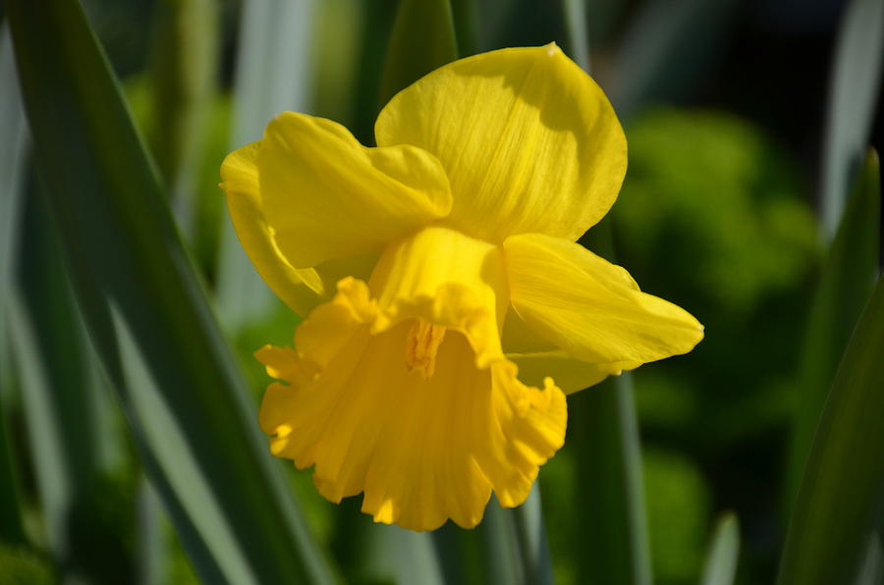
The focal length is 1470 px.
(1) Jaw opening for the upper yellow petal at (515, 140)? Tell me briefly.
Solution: Just about 39 mm.
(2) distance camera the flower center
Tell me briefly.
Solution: The flower center sits about 250 mm away.
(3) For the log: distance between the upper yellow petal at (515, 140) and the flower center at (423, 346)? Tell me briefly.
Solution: About 38 mm apart.
